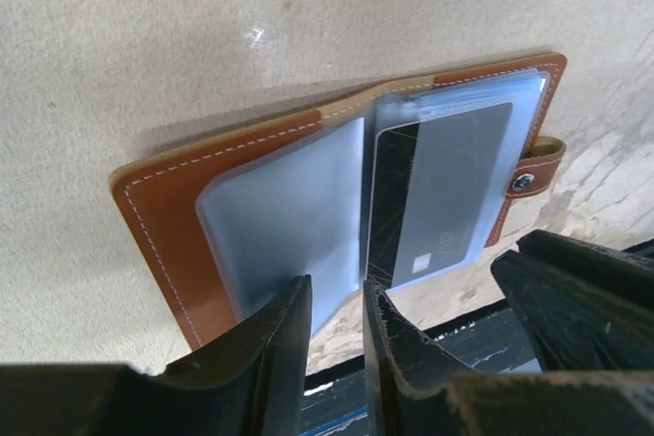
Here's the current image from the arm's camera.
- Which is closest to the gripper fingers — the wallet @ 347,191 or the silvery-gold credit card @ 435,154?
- The wallet.
